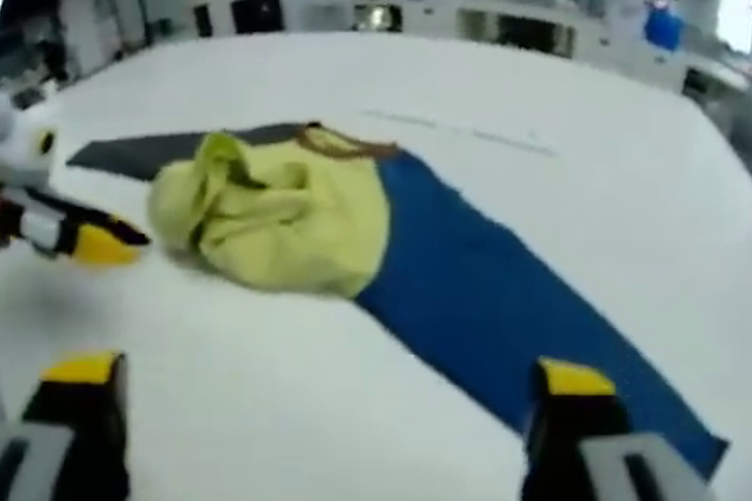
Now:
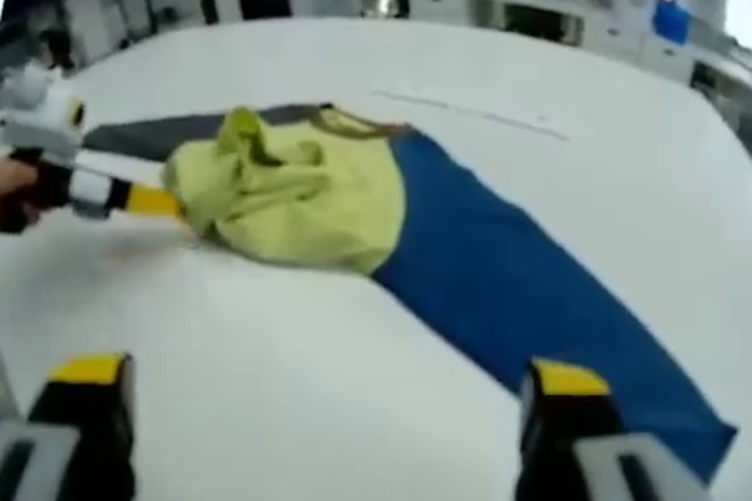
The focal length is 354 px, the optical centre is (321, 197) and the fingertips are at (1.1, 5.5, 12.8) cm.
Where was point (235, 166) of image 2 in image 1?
[219, 189]
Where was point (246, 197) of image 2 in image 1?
[229, 221]
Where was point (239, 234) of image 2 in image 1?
[223, 258]
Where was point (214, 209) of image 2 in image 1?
[197, 232]
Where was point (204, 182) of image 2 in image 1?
[186, 205]
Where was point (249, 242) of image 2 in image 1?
[233, 266]
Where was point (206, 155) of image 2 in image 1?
[188, 178]
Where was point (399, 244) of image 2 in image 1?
[382, 268]
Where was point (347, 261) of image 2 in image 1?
[330, 285]
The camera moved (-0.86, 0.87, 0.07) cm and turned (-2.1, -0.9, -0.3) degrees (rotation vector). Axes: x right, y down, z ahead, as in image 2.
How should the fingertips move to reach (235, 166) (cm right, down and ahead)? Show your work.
In image 1: (219, 189)
Lens distortion: small
Corrected for the turn = (219, 189) rotated by (2.1, 0.9, 0.3) degrees = (225, 176)
Parallax in x = 225 − 235 = -10 px
Pixels from centre = 225 − 321 = -96 px
Depth = (focal length × move right − pixels from centre × move ahead) / parallax = (354 × (-0.86) − (-96) × 0.07) / (-10) = (-304.44 − (-6.72)) / (-10) = -297.72 / (-10) = 29.8 cm
Right of the camera ≈ -7.4 cm
Down from the camera ≈ -2.7 cm
Offset = (right, down, depth) − fingertips = (-7.4, -2.7, 29.8) − (1.1, 5.5, 12.8) = (-8.5, -8.2, 17.0) cm
Is that point where the fingertips would close? no
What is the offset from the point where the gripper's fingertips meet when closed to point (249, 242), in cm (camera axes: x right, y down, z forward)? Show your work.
In image 1: (233, 266)
Lens distortion: too large to triangulate
Depth by eye ≈ 27.5 cm
Right of the camera = (x − centre x) × depth / focal length = (249 − 321) × 27.5 / 354 = -5.6 cm
Down from the camera = (y − centre y) × depth / focal length = (242 − 197) × 27.5 / 354 = 3.5 cm
Offset = (right, down, depth) − fingertips = (-5.6, 3.5, 27.5) − (1.1, 5.5, 12.8) = (-6.7, -2.0, 14.7) cm
Is that point where the fingertips would close? no
